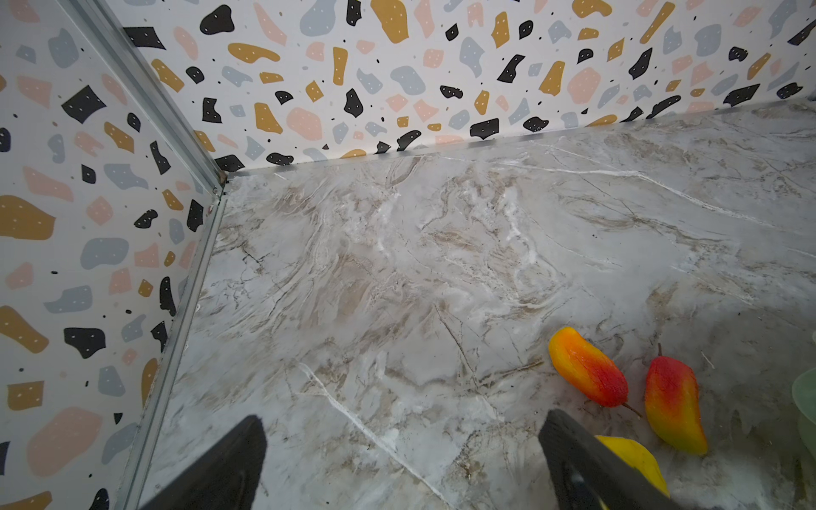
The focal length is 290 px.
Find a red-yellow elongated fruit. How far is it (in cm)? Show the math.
Pixel: (582, 364)
Edge pixels: (574, 386), (602, 353)
Size in the image = √((602 - 574)² + (386 - 353)²) = 43 px
Actual size ≈ 4.2 cm
Distance = focal length · actual size / size in the image = 290 · 4.2 / 43 = 28.3 cm
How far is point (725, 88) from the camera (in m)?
0.535
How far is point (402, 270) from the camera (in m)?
0.401
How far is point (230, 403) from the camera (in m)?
0.327
